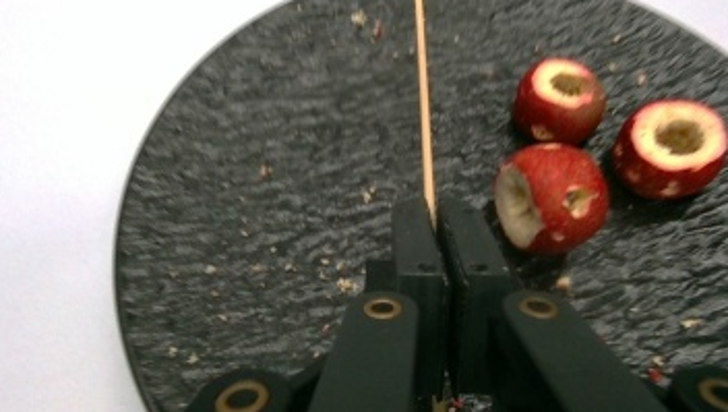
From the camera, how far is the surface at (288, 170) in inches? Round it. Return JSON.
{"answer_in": 6}
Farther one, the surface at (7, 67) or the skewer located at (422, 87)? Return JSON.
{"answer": "surface at (7, 67)"}
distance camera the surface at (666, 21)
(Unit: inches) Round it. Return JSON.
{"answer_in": 6}
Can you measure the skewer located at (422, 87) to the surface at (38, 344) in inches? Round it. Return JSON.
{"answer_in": 6}
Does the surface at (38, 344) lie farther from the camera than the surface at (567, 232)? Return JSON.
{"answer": true}
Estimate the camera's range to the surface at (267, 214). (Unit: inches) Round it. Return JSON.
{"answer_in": 5}
